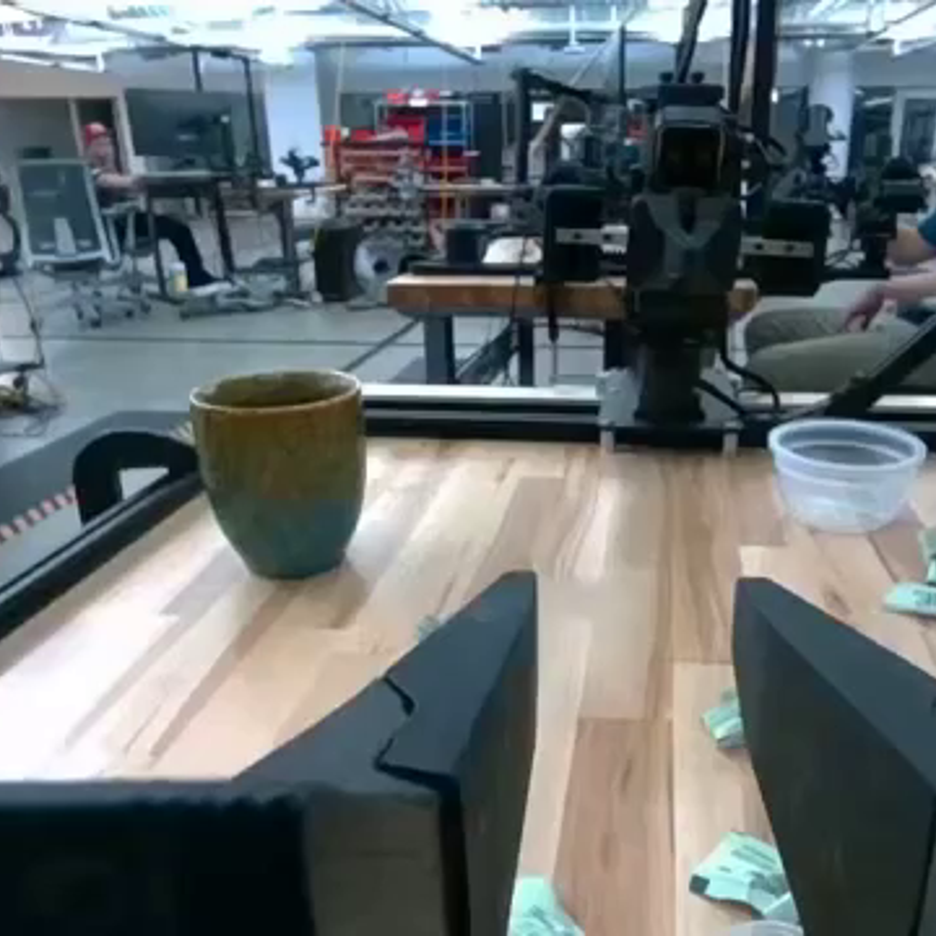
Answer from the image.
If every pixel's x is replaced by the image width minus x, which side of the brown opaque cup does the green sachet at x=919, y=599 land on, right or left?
Left.
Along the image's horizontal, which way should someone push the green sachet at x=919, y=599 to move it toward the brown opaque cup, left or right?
Left.
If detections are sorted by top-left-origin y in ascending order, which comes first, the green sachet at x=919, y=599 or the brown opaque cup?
The brown opaque cup.
